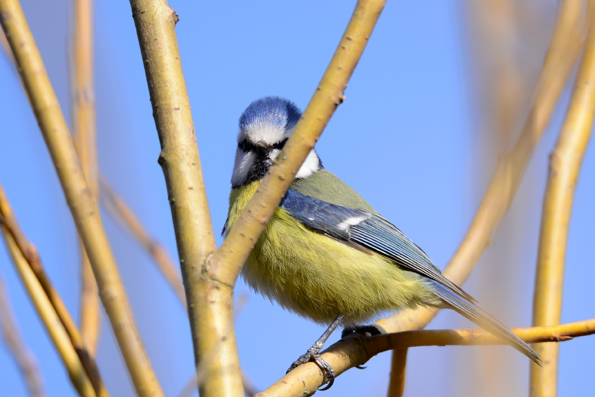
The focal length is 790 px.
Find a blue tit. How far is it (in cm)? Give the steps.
Pixel: (332, 244)
Opposite edges: (235, 158), (537, 363)
Size in the image = sqrt((537 - 235)**2 + (363 - 158)**2) = 365 px
Physical size ~ 11.0 cm
Distance from the camera = focal length * physical size / size in the image = 790 * 11.0 / 365 = 23.8 cm
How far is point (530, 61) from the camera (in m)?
0.142
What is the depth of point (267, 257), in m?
0.231
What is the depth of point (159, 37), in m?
0.163
